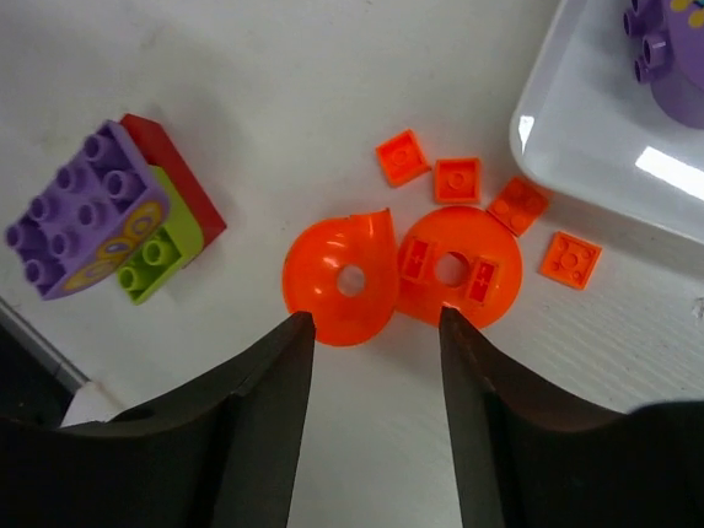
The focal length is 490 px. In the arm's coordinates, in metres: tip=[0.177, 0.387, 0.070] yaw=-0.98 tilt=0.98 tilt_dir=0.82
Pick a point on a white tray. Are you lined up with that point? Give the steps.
White tray: pixel (594, 138)
Where the gripper would land if it went straight down: (407, 315)
Error right in the image ~ 0.067 m
Error up in the image ~ 0.061 m
Image right, in the arm's axes = (cos(yaw), sin(yaw)) = (cos(-0.98), sin(-0.98)) = (0.557, -0.830)
Image up, in the arm's axes = (-sin(yaw), cos(yaw)) = (0.830, 0.557)
Move = error right * image right + error up * image up = 0.067 * (0.557, -0.830) + 0.061 * (0.830, 0.557) = (0.088, -0.022) m
Goal = tip + move = (0.177, 0.387) + (0.088, -0.022) = (0.265, 0.365) m
Distance to move = sqrt(0.088**2 + (-0.022)**2) = 0.091 m
Lined up (within 0.02 m)? 0.091 >= 0.02, so no
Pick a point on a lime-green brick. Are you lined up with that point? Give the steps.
Lime-green brick: pixel (176, 242)
Where the gripper would land if it went straight down: (407, 315)
Error right in the image ~ -0.078 m
Error up in the image ~ 0.027 m
Image right, in the arm's axes = (cos(yaw), sin(yaw)) = (cos(-0.98), sin(-0.98)) = (0.557, -0.830)
Image up, in the arm's axes = (-sin(yaw), cos(yaw)) = (0.830, 0.557)
Move = error right * image right + error up * image up = -0.078 * (0.557, -0.830) + 0.027 * (0.830, 0.557) = (-0.021, 0.080) m
Goal = tip + move = (0.177, 0.387) + (-0.021, 0.080) = (0.156, 0.467) m
Distance to move = sqrt((-0.021)**2 + 0.080**2) = 0.083 m
Lined up (within 0.02 m)? 0.083 >= 0.02, so no
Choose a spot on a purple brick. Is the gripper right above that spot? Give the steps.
Purple brick: pixel (102, 204)
Where the gripper would land if it went straight down: (407, 315)
Error right in the image ~ -0.091 m
Error up in the image ~ 0.039 m
Image right, in the arm's axes = (cos(yaw), sin(yaw)) = (cos(-0.98), sin(-0.98)) = (0.557, -0.830)
Image up, in the arm's axes = (-sin(yaw), cos(yaw)) = (0.830, 0.557)
Move = error right * image right + error up * image up = -0.091 * (0.557, -0.830) + 0.039 * (0.830, 0.557) = (-0.018, 0.097) m
Goal = tip + move = (0.177, 0.387) + (-0.018, 0.097) = (0.159, 0.484) m
Distance to move = sqrt((-0.018)**2 + 0.097**2) = 0.099 m
Lined up (within 0.02 m)? 0.099 >= 0.02, so no
